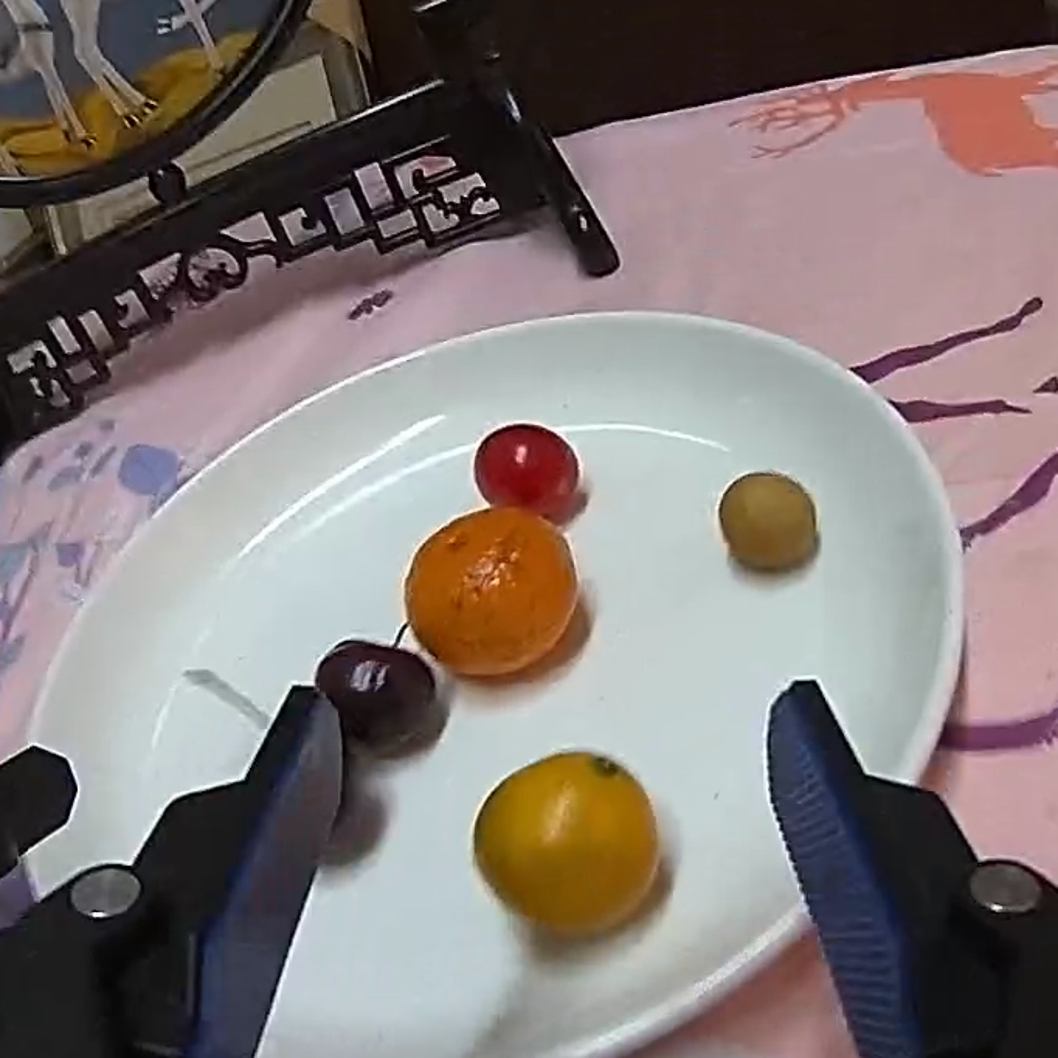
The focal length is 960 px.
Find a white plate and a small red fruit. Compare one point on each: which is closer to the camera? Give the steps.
White plate: at (414, 987), depth ≈ 18.1 cm
Small red fruit: at (526, 469), depth ≈ 27.6 cm
Compare the depths: 18.1 < 27.6
Closer to the camera: white plate
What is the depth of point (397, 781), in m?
0.23
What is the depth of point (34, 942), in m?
0.07
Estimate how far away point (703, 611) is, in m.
0.24
